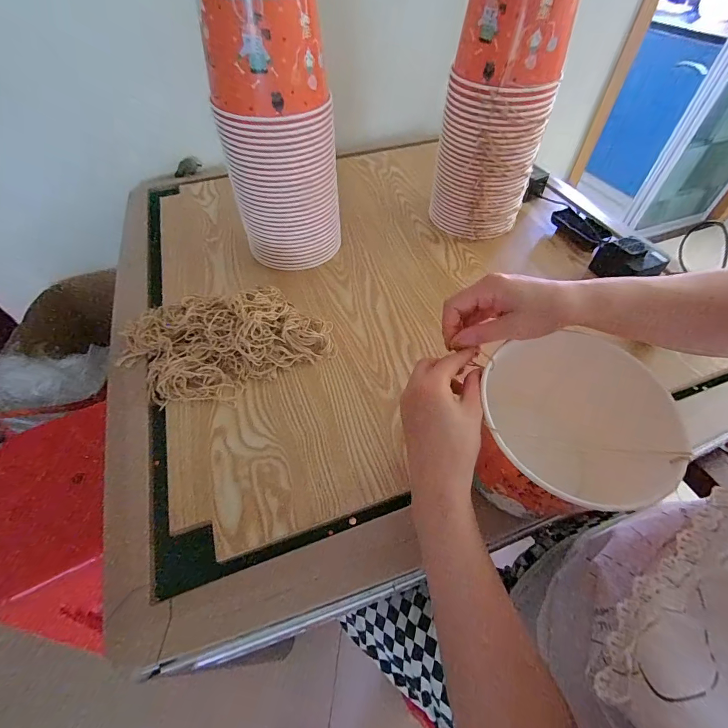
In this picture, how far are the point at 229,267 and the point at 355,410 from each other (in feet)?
1.184

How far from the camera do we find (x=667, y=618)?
0.732ft

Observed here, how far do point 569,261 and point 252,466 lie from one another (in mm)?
611

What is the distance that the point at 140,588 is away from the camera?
0.340m

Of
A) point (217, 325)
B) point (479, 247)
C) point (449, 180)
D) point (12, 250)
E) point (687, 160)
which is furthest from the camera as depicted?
point (687, 160)

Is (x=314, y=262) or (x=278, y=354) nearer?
(x=278, y=354)

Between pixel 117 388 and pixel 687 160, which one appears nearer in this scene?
pixel 117 388

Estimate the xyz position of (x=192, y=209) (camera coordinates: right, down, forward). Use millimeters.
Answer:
(-359, -323, 759)

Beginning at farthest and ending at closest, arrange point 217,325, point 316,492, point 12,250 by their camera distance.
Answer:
point 12,250, point 217,325, point 316,492

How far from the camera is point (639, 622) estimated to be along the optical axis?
22.7cm

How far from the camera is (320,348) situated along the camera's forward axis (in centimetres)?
50.6

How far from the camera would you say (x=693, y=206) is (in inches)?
79.19

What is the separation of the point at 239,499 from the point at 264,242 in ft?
1.362

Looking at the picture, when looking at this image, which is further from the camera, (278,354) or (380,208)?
(380,208)

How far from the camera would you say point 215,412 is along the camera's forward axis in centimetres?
44.8

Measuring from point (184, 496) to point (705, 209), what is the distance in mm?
2865

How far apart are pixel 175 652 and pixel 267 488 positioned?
0.153 meters

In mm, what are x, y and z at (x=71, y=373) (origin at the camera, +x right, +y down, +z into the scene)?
(-640, 20, 795)

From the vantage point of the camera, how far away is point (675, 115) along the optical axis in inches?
74.87

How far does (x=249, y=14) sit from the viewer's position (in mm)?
382

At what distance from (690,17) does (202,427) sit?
2915mm

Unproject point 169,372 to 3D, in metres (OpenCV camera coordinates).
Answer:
(-0.246, 0.011, 0.458)

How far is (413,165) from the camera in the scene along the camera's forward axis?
34.06 inches
